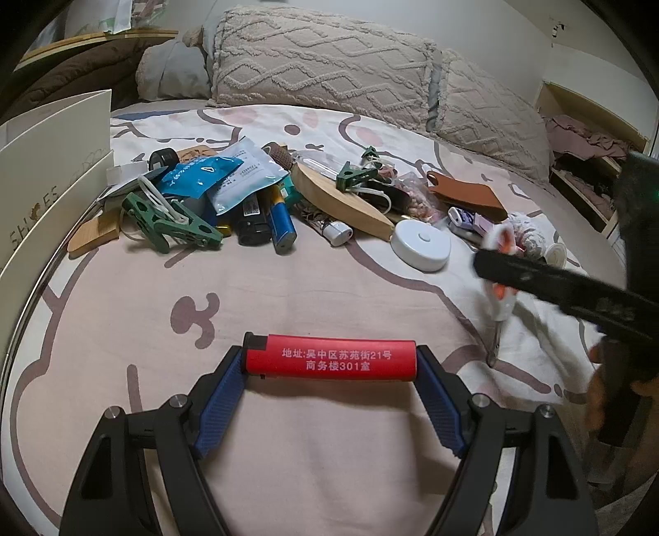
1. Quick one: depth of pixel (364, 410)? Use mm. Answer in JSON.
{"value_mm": 108}
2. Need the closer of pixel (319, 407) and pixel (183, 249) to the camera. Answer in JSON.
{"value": "pixel (319, 407)"}
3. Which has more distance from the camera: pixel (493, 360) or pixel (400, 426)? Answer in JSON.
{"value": "pixel (493, 360)"}
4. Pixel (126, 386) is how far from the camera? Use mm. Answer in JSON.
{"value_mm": 86}
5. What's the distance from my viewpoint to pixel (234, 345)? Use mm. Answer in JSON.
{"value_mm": 109}
